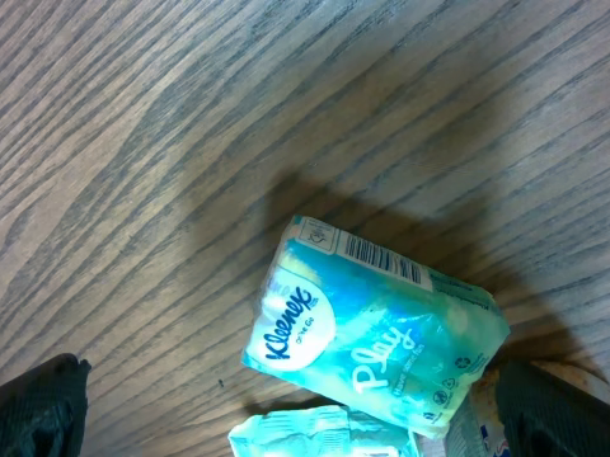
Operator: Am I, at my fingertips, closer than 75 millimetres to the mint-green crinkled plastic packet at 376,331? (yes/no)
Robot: Yes
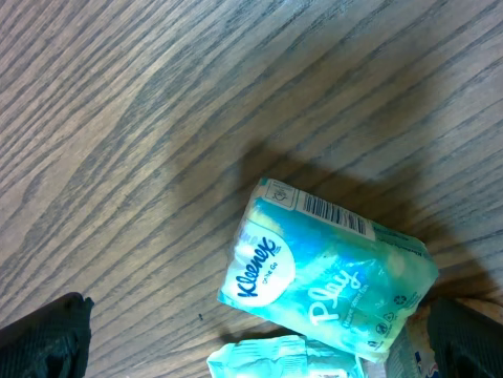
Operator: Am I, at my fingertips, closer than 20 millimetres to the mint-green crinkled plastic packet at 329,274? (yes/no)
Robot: No
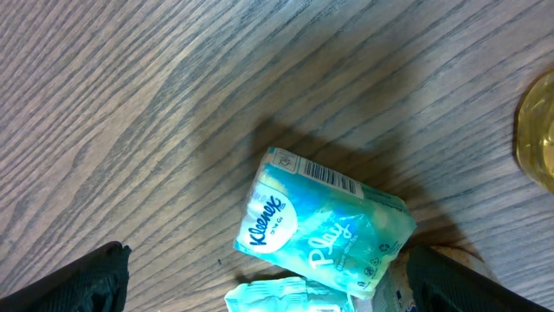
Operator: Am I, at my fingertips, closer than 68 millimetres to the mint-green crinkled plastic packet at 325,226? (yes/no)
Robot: Yes
